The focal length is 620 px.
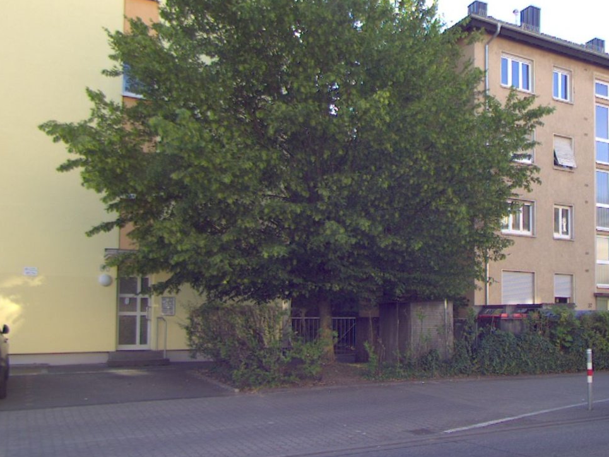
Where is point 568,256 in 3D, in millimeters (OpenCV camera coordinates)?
(10822, 1066, 24432)

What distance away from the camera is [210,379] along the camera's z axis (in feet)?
39.5

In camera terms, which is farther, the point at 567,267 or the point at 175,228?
the point at 567,267

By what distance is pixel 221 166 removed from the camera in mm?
11482

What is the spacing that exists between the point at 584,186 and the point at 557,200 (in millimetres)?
1472

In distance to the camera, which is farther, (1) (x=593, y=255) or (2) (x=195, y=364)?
(1) (x=593, y=255)

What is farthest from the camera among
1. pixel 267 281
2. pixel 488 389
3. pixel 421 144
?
pixel 267 281

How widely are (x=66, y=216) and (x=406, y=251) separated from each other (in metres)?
9.19

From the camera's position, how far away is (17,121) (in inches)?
675

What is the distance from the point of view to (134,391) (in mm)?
10821

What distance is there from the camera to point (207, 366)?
14.0m

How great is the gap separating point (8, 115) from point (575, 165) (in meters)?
20.4

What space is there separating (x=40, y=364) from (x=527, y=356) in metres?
11.2

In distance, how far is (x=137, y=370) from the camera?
541 inches

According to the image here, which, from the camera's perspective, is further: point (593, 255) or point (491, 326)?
point (593, 255)

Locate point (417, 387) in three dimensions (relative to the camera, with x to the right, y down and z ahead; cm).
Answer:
(206, 279, 1100)

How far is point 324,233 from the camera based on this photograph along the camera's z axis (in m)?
10.3

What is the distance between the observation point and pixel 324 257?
11.8 m

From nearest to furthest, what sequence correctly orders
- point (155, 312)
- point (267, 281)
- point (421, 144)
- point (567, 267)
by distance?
point (421, 144) < point (267, 281) < point (155, 312) < point (567, 267)

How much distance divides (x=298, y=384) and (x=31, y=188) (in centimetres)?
956

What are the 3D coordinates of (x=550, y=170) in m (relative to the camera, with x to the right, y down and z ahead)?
(10.02, -2.32, 24.54)

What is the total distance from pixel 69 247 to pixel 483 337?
1094cm

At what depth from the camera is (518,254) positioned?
2341 cm
